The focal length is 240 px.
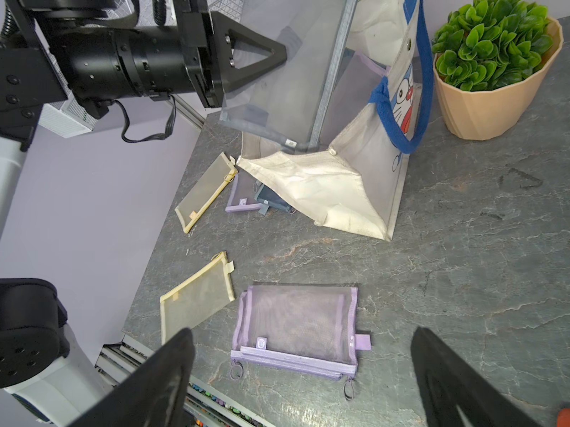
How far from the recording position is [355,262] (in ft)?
1.38

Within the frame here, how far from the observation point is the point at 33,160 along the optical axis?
1.933 feet

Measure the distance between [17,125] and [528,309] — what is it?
531 mm

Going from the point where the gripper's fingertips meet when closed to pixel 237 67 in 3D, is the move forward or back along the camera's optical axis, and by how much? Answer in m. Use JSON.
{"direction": "forward", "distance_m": 0.126}

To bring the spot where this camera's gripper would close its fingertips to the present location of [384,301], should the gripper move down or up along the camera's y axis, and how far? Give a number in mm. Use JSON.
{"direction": "down", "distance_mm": 81}

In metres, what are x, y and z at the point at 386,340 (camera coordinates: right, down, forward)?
(0.153, 0.177, 0.353)

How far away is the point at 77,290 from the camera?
65.8 cm

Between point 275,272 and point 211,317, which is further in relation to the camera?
point 211,317

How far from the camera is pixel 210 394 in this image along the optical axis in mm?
486

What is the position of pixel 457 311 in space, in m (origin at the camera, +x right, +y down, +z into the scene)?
(0.239, 0.127, 0.318)

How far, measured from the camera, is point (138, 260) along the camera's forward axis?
29.73 inches

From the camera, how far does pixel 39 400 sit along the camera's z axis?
0.915ft

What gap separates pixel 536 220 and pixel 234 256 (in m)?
0.54

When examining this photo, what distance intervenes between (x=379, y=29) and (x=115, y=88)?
35.9cm

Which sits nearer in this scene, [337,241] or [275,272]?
[337,241]

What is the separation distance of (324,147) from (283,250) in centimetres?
26.6

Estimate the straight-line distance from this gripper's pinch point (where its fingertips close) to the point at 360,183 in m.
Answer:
0.22

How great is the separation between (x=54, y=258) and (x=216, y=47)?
2.261ft

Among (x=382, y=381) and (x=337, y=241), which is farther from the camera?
(x=337, y=241)

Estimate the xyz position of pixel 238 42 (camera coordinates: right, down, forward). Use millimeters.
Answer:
(-42, -148, 221)

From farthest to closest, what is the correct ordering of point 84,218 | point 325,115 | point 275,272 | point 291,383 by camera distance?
point 84,218
point 275,272
point 291,383
point 325,115

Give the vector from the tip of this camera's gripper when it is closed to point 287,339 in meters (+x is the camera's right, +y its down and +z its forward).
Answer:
(-0.002, 0.158, 0.333)

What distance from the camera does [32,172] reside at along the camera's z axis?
1.934 ft

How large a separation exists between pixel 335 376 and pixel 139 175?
0.73 metres

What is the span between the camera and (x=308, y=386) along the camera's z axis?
15.42 inches

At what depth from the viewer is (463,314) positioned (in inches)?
12.36

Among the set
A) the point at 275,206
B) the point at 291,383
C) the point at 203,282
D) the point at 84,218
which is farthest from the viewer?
the point at 84,218
